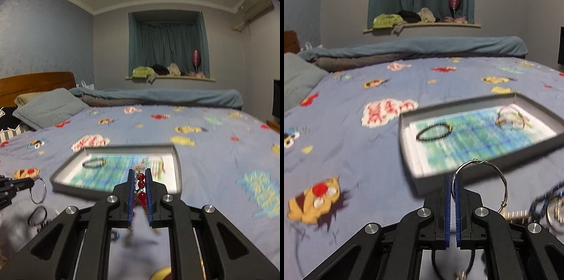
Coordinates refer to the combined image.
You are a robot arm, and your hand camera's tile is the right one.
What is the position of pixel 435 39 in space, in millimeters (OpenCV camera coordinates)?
(61, -739, 1093)

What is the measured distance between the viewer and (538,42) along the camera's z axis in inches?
62.93

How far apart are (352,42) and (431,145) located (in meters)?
2.30

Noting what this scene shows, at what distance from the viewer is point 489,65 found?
0.84m

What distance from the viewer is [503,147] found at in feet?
0.86

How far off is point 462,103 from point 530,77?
518 mm

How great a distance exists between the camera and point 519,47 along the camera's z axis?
1.05 meters

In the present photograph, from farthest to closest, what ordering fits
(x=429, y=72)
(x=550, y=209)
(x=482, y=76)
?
1. (x=429, y=72)
2. (x=482, y=76)
3. (x=550, y=209)

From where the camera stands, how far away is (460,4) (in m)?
2.06

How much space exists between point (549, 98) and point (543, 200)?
41.3 cm

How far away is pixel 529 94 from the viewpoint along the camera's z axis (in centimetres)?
45.4

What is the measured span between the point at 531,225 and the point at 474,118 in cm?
31.1

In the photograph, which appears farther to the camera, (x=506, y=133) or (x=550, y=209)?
(x=506, y=133)

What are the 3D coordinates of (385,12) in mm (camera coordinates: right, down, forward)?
(-679, -1900, 1989)

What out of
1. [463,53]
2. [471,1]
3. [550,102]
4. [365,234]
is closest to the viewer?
[365,234]

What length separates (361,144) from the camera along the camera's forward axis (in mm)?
318

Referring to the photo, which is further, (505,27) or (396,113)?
(505,27)

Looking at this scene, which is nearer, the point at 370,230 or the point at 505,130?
the point at 370,230

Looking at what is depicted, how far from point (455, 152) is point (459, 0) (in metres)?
2.87

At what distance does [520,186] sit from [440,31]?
7.755ft

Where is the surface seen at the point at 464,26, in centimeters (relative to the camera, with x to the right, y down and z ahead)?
(50.7, -160.1, 194.8)

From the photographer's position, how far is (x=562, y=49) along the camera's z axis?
44.56 inches

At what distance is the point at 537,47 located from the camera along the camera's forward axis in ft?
5.39
